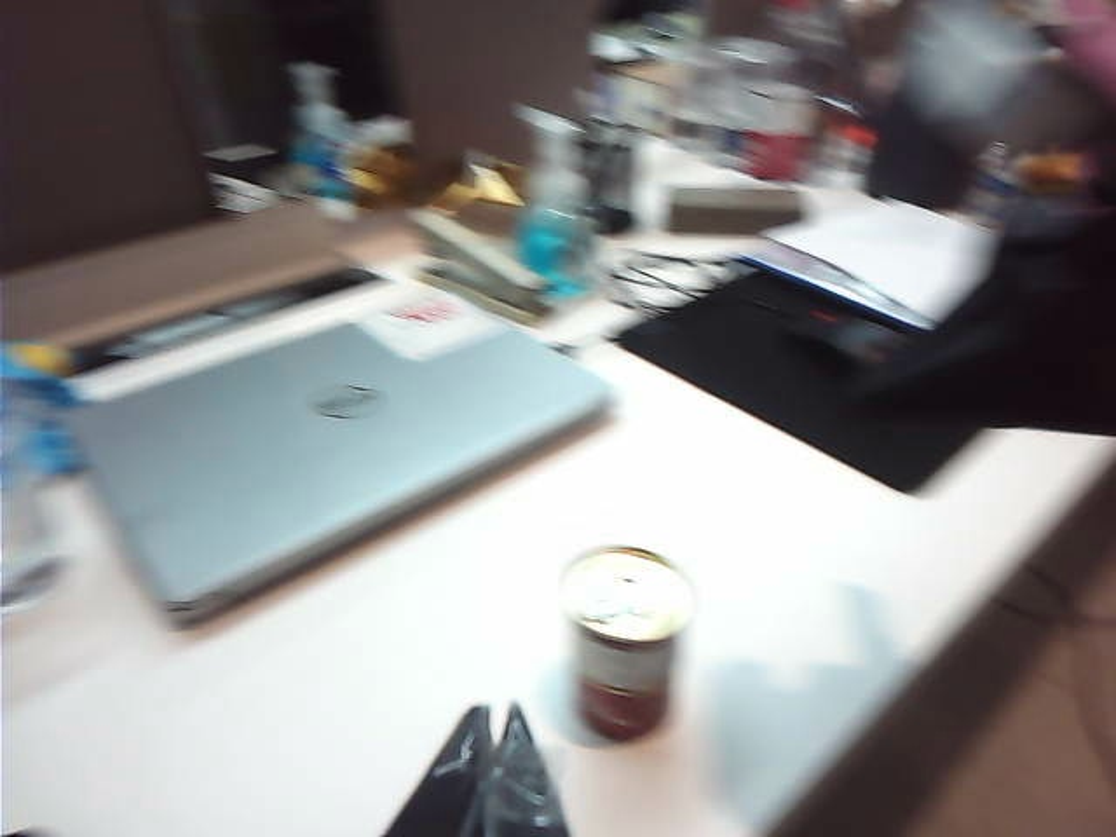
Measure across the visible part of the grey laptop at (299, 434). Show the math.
True span ~ 30.7 cm
Edges: (118, 525), (508, 330)
Span in pixels = sqrt((508 - 118)**2 + (525 - 330)**2) = 436 px
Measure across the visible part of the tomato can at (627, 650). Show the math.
True span ~ 8.6 cm
Edges: (627, 546), (627, 736)
Span in pixels = 736 - 546 = 190 px
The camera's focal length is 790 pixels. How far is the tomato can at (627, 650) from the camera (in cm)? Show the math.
Depth = focal length * true span / span in pixels = 790 * 8.6 / 190 = 35.8 cm
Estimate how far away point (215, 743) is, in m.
0.365
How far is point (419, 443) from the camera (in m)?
0.516
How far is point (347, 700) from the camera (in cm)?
38.4
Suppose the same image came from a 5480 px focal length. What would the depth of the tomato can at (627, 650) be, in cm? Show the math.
Depth = focal length * true span / span in pixels = 5480 * 8.6 / 190 = 248.0 cm
